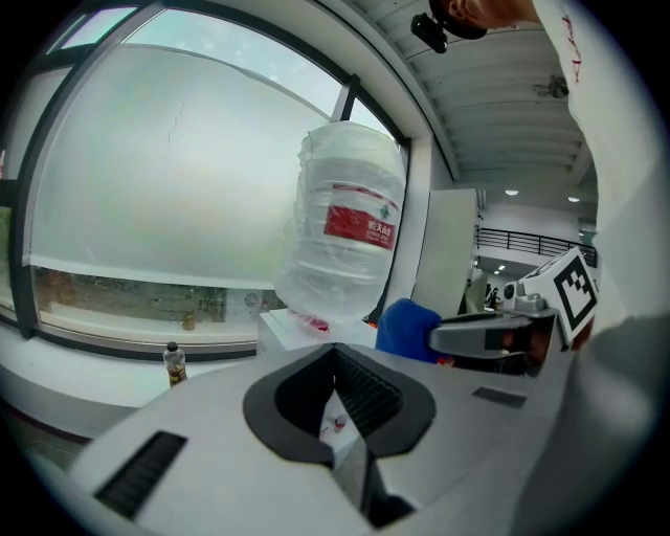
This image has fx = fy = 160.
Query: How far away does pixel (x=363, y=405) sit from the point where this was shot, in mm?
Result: 66mm
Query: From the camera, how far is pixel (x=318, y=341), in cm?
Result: 32.1cm
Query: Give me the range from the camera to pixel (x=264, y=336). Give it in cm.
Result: 37.1cm
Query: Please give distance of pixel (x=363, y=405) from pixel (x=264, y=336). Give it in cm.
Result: 38.0cm
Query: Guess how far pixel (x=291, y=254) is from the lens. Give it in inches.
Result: 11.9in
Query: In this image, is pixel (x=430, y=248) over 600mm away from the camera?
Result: yes
